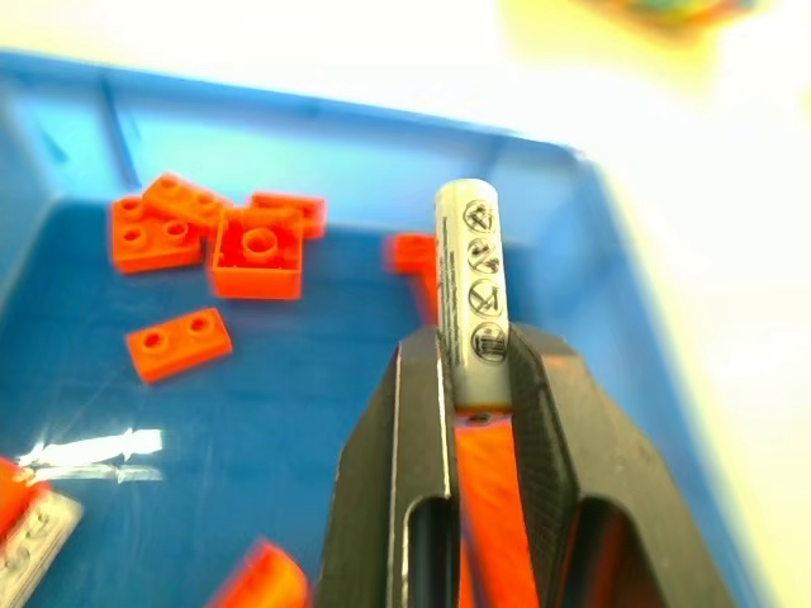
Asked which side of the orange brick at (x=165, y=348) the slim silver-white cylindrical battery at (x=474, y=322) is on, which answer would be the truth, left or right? Right.
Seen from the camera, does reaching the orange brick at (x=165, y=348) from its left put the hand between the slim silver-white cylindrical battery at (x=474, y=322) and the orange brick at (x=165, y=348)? No.
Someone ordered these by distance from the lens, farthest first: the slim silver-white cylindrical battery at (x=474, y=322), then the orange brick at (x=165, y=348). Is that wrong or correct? Wrong.
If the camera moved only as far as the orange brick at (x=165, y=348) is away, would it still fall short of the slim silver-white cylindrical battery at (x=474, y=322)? No.
